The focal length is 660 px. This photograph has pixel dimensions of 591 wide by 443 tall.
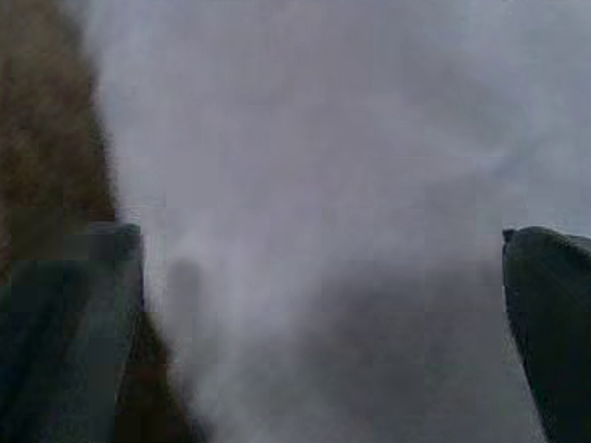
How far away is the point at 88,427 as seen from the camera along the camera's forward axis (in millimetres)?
81

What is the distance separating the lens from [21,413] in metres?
0.064

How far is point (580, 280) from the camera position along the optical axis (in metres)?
0.083

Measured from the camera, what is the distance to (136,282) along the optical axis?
0.101 metres

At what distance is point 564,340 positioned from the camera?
87 millimetres

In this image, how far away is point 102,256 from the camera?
0.084 meters

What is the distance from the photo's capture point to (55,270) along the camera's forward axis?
7.7cm

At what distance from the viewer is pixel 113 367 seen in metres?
0.090

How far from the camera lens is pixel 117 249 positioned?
0.289 feet
